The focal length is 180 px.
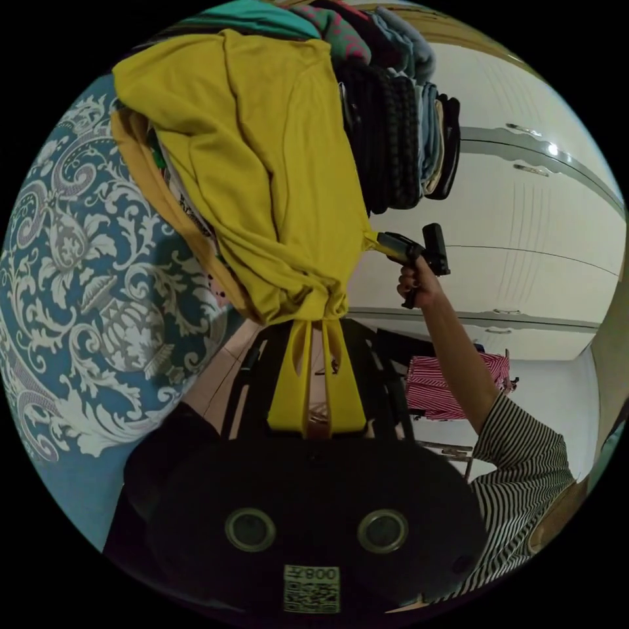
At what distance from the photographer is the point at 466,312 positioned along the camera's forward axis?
1.550 m

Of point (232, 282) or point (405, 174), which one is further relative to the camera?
point (405, 174)

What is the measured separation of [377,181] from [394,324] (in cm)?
186.8

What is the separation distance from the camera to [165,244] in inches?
7.46

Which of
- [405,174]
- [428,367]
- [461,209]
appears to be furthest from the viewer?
[428,367]

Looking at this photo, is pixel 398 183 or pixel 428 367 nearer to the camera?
pixel 398 183

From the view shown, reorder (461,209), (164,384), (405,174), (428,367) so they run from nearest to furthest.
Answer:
(164,384)
(405,174)
(461,209)
(428,367)

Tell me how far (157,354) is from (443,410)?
220.8 cm

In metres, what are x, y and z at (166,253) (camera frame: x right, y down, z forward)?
(-0.209, -0.092, 0.192)

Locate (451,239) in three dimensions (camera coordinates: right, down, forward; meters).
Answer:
(1.012, -0.613, 1.099)

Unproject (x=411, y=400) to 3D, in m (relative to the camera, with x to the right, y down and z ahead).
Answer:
(0.931, 0.787, 1.597)

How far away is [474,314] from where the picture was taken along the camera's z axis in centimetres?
149.6

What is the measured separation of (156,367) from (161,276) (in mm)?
124

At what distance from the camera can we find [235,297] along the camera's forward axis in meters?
0.258

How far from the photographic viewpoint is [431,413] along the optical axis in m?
1.594

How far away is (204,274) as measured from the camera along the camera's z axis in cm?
24.7

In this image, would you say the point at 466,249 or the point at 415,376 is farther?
the point at 415,376

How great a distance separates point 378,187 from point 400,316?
1.780 meters

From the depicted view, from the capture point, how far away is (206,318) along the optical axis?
0.835 ft

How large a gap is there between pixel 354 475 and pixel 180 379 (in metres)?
0.286

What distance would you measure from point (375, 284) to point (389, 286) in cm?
15.2

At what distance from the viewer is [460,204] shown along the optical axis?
2.840 ft

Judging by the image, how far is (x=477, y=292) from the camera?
4.247 feet
